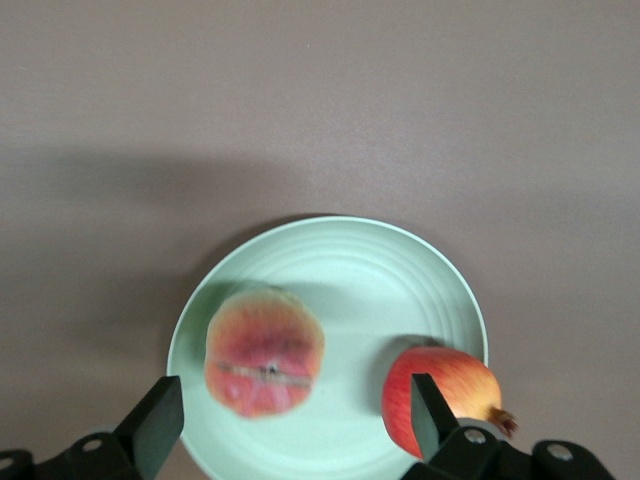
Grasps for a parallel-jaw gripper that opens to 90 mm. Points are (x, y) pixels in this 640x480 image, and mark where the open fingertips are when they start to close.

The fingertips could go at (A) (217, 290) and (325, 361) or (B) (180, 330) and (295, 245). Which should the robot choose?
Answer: A

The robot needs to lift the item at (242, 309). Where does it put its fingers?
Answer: [[193, 342], [333, 348]]

